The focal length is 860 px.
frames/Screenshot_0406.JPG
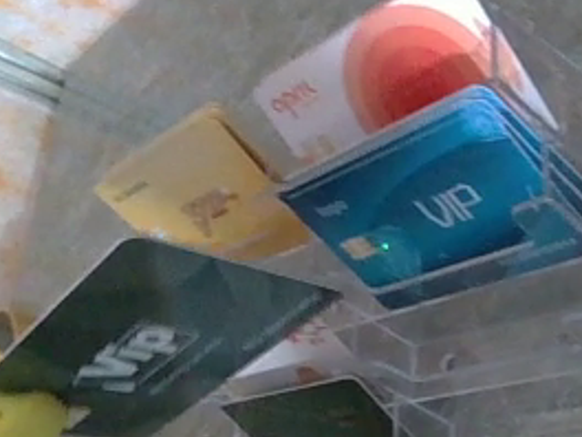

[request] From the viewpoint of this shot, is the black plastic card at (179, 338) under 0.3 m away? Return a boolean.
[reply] True
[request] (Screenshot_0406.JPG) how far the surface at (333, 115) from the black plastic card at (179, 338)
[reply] Approximately 0.104 m
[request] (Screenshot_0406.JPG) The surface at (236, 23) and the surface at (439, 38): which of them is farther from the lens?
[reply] The surface at (236, 23)
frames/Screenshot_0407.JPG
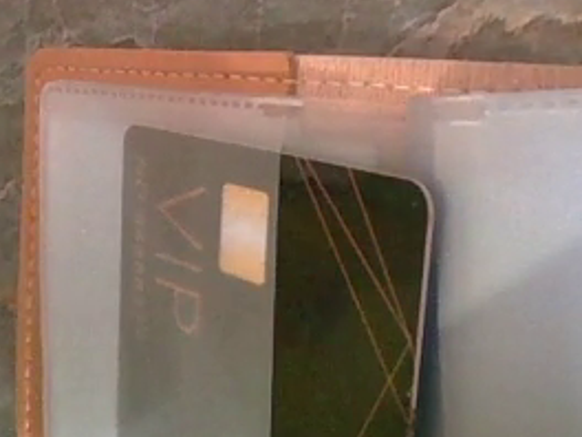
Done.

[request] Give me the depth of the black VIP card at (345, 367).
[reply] Approximately 0.102 m
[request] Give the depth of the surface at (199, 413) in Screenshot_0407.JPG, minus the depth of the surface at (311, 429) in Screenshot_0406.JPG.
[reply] -0.209 m
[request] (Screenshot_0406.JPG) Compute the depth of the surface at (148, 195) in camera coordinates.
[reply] Approximately 0.343 m
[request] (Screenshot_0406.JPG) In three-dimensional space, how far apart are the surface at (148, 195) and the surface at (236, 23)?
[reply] Approximately 0.291 m
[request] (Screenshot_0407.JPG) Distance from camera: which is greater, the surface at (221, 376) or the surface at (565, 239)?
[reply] The surface at (221, 376)
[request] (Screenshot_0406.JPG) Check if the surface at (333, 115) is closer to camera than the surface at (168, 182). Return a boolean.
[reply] True
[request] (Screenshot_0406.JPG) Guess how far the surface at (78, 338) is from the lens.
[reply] Approximately 0.185 m
